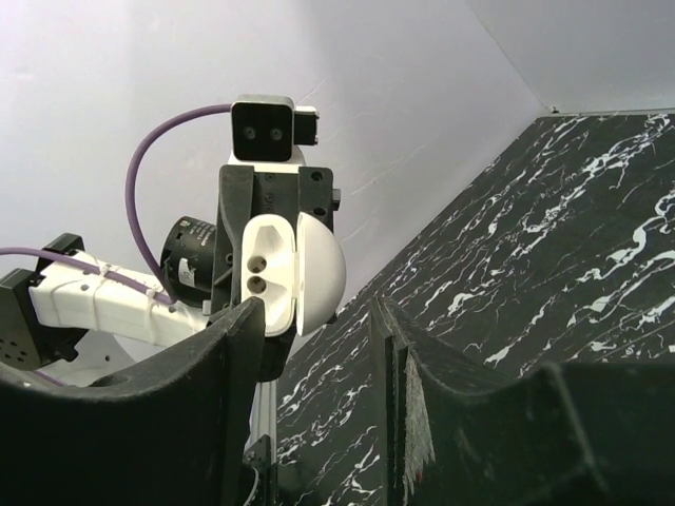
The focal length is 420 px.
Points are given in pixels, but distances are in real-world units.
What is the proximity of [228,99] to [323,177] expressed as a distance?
530mm

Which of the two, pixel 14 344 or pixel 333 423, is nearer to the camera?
pixel 14 344

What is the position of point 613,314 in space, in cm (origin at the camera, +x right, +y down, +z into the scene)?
(25.1, 5.3, 37.5)

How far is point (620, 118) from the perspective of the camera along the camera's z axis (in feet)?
1.873

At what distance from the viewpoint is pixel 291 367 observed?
0.804 metres

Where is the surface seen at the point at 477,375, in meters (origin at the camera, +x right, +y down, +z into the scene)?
(0.025, 0.022, 0.075)

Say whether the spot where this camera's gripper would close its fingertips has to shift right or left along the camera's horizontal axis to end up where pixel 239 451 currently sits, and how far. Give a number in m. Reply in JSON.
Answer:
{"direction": "left", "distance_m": 0.019}

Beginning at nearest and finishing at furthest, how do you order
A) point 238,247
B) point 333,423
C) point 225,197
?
1. point 238,247
2. point 225,197
3. point 333,423

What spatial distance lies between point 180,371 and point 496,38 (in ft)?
2.748

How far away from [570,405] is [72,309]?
43.7 cm

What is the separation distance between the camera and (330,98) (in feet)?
2.411

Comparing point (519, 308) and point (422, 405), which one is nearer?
point (422, 405)

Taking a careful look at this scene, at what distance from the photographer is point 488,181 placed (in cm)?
73.2

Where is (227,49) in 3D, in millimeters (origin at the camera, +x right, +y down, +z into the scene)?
(-186, -349, 691)

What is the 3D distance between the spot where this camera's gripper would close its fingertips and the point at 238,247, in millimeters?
83

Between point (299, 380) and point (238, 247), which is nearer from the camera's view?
point (238, 247)

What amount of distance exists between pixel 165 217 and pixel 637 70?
2.501ft

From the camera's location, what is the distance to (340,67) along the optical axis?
0.723 m

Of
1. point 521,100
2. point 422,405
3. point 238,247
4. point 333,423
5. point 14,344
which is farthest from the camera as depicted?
point 521,100

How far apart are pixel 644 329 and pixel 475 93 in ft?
1.830

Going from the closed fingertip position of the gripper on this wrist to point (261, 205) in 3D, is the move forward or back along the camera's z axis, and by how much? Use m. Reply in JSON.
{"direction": "forward", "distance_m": 0.111}

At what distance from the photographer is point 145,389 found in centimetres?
6.4

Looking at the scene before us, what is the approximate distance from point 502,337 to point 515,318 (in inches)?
1.06

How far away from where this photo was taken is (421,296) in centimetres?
63.7

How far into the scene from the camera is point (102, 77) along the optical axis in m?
0.679

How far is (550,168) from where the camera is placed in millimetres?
618

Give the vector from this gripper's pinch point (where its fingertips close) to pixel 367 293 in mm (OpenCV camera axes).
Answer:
(63, 52, 635)
